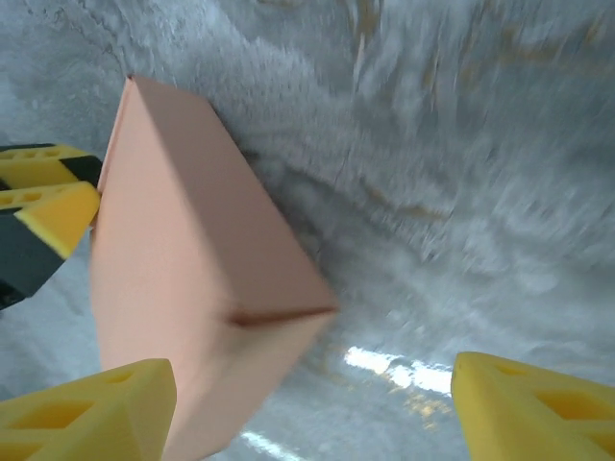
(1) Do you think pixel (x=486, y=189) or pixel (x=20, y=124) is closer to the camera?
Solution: Pixel (x=486, y=189)
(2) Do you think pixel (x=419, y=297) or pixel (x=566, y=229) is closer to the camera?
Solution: Pixel (x=566, y=229)
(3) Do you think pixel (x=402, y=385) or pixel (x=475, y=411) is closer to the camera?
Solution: Pixel (x=475, y=411)
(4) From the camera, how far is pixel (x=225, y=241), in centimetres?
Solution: 12.1 centimeters
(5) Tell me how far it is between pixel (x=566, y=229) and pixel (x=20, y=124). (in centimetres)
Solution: 47.9 centimeters
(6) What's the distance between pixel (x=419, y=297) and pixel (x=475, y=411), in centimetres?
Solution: 6.7 centimeters
